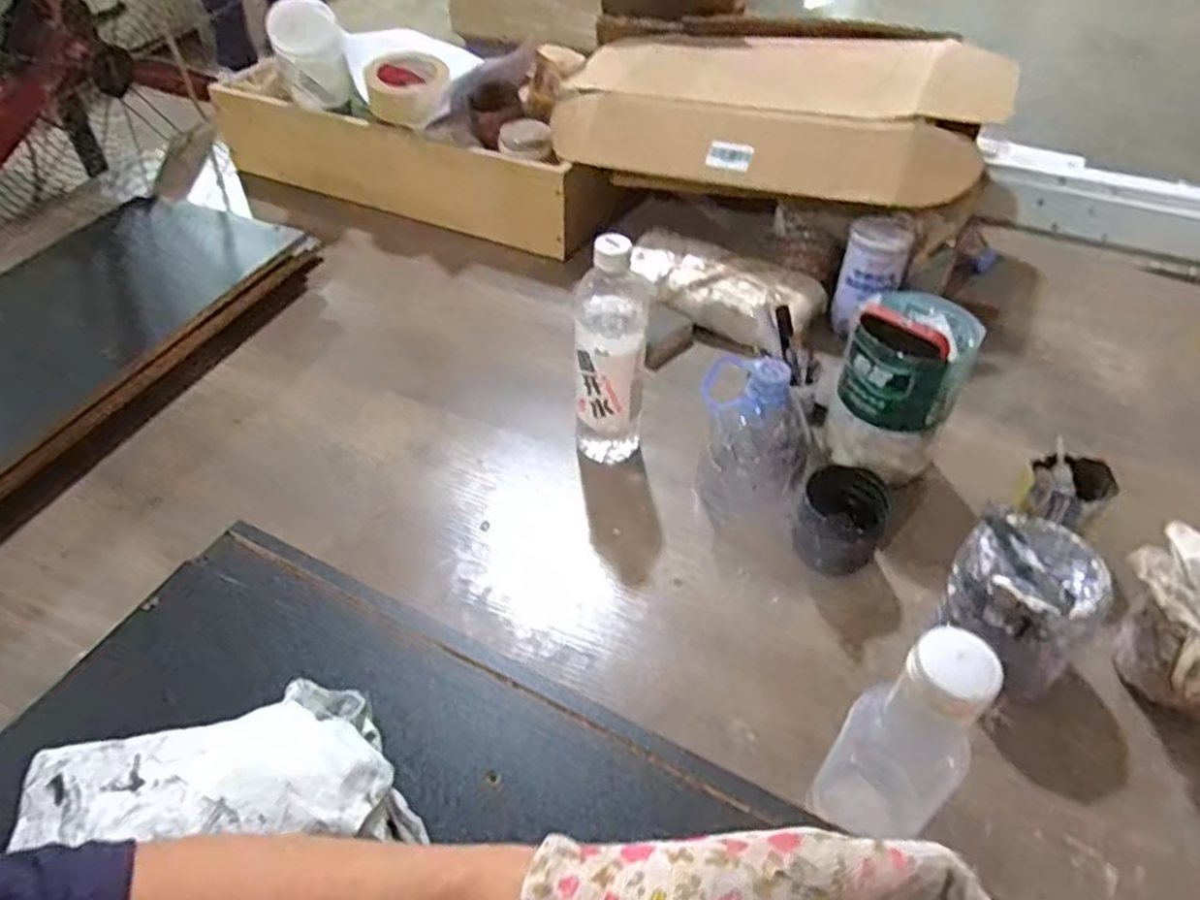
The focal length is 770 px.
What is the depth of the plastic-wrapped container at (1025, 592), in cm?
57.5
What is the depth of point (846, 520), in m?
0.610
